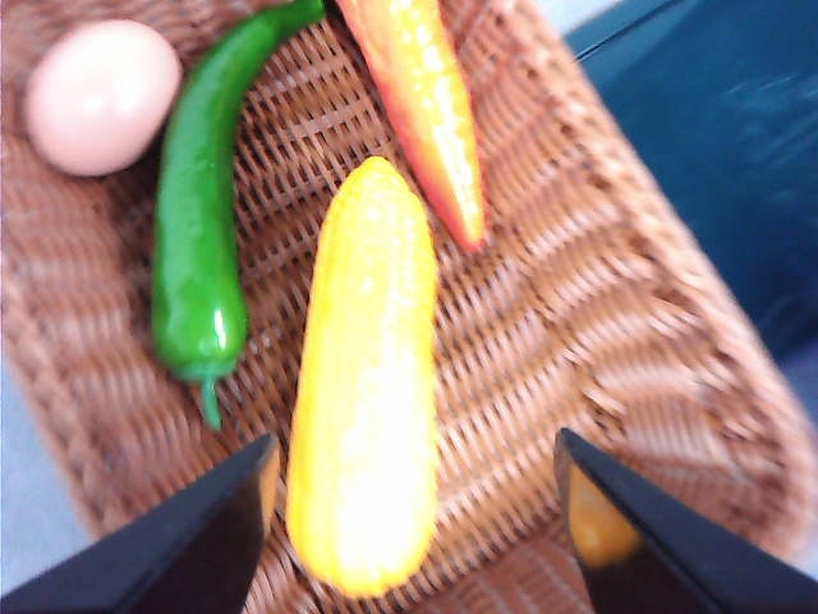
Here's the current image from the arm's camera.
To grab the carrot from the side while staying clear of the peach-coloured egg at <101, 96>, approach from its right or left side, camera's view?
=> Right
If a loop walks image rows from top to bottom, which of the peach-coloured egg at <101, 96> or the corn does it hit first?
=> The peach-coloured egg
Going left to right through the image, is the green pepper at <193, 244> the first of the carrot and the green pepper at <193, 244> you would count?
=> Yes
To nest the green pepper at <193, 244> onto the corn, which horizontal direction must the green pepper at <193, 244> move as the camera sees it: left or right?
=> Right
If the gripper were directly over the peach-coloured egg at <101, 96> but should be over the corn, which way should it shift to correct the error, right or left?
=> Right
